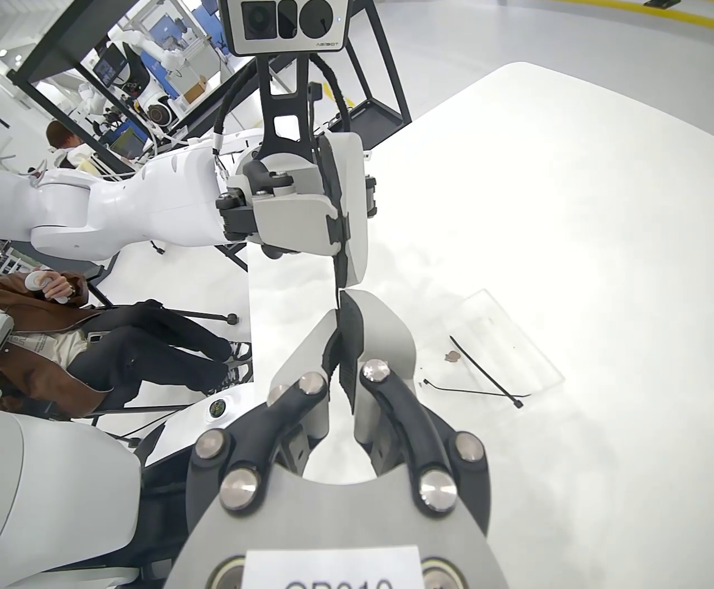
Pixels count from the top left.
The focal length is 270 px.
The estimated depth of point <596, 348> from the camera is 0.206 meters.
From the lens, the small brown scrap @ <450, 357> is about 0.255 meters away.
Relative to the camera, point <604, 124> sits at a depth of 0.298 meters.
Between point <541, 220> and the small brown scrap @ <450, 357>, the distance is 0.179 meters.
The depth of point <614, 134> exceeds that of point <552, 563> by 0.125 meters.
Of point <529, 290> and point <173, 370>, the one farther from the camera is point <173, 370>.
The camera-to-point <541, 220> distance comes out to 0.278 meters.
